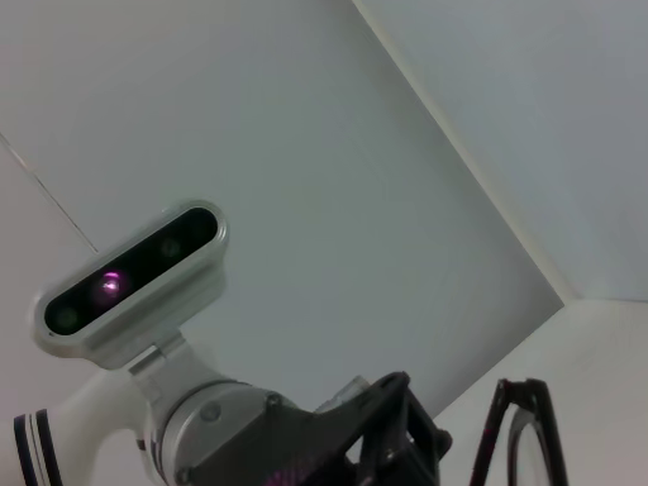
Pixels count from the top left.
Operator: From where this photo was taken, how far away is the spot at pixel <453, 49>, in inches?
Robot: 28.1 inches
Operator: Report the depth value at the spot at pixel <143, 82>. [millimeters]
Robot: 754 millimeters
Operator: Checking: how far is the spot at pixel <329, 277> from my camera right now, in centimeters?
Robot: 81.4 centimeters
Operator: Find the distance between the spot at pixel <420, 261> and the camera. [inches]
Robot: 33.1 inches
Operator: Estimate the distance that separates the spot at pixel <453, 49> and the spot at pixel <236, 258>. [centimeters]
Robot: 29.7 centimeters
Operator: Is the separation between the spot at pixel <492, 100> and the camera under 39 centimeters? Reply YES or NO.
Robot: NO
